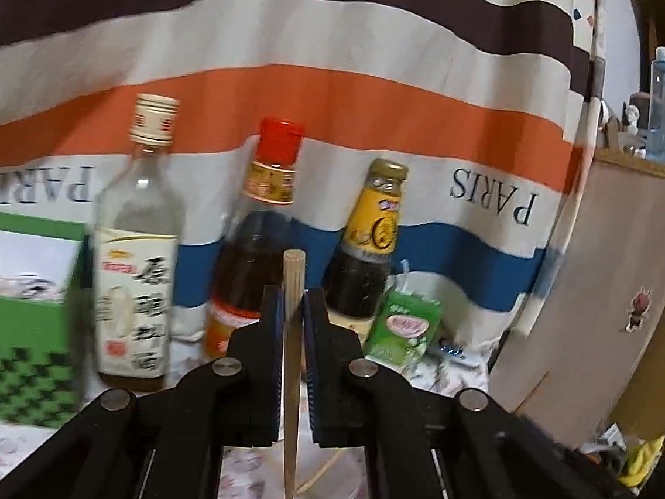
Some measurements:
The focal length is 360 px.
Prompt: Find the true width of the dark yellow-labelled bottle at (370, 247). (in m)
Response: 0.051 meters

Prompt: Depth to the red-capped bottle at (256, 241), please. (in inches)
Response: 11.3 inches

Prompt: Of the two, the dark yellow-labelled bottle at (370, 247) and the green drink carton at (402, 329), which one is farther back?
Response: The green drink carton

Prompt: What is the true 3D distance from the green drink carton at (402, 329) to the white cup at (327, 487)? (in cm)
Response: 19.0 centimeters

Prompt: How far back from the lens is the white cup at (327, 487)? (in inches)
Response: 10.6 inches

